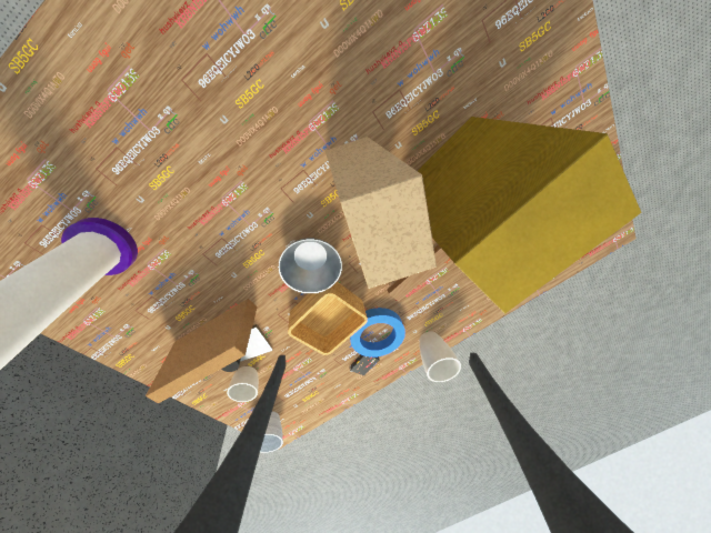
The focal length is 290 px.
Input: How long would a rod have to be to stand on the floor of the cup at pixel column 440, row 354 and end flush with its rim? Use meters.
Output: about 0.085 m
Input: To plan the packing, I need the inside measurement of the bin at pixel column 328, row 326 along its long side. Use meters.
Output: about 0.110 m
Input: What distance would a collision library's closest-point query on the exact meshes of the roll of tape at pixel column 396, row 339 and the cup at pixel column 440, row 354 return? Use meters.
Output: about 0.044 m
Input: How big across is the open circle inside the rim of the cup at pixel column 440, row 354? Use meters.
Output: about 0.064 m
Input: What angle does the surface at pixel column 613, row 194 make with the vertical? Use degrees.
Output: about 90 deg
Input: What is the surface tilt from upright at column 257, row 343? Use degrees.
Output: about 90 deg
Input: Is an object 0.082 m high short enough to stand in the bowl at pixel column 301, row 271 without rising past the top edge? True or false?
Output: false
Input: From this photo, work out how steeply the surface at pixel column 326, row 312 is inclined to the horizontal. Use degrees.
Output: about 0 deg
